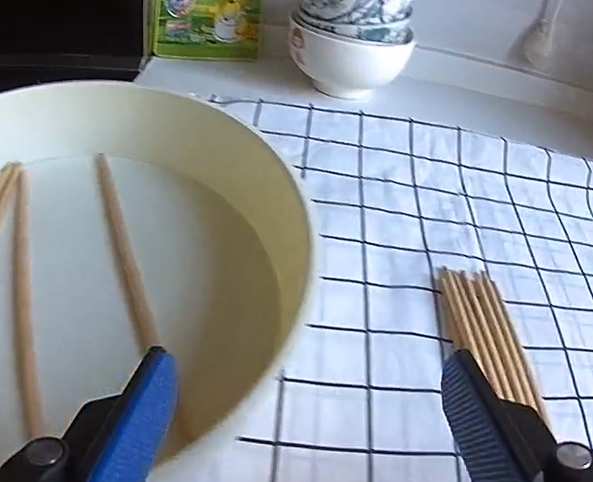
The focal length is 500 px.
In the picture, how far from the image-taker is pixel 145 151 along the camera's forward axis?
0.337 meters

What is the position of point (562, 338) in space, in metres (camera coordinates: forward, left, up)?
(0.304, -0.184, -0.069)

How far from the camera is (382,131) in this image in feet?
1.445

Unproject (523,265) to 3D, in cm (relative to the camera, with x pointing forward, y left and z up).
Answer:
(35.4, -17.4, -2.0)

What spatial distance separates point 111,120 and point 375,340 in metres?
0.233

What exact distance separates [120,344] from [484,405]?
0.192 meters

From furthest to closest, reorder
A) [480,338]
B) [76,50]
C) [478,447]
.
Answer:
1. [76,50]
2. [480,338]
3. [478,447]

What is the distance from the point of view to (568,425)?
253 mm

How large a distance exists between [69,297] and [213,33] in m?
0.391

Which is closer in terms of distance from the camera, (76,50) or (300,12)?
(300,12)

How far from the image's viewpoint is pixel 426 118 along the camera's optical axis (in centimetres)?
50.9

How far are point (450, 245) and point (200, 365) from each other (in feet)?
0.698

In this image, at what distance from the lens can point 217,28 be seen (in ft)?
1.737

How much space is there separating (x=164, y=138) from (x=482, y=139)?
0.290m

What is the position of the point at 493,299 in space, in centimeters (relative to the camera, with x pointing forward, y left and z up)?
(31.6, -13.3, -4.0)

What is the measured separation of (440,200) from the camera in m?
0.400

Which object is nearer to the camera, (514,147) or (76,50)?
(514,147)

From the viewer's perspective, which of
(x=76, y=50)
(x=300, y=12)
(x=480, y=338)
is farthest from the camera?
(x=76, y=50)

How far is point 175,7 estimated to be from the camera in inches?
20.30

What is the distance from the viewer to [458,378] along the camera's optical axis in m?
0.105

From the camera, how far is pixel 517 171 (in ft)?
1.430

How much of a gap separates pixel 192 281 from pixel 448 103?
40.6 centimetres

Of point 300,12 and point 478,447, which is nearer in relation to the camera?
point 478,447
